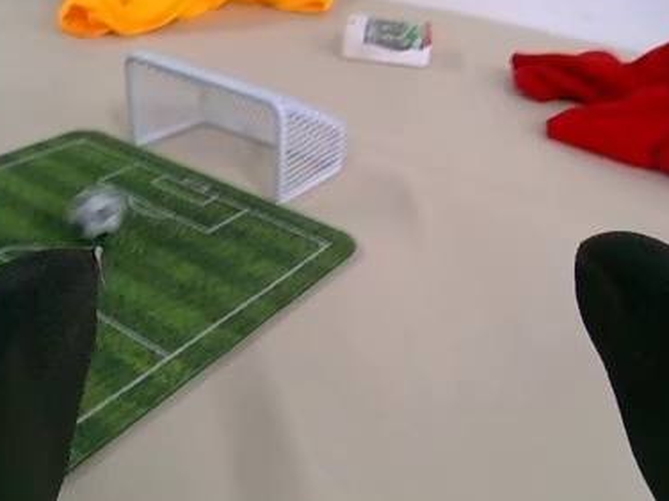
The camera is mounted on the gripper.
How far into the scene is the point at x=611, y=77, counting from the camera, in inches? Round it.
The point at x=611, y=77 sits about 21 inches away.
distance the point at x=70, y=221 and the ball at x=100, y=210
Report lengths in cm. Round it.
2 centimetres or so.
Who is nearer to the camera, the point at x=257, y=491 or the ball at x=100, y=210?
The point at x=257, y=491, I think.
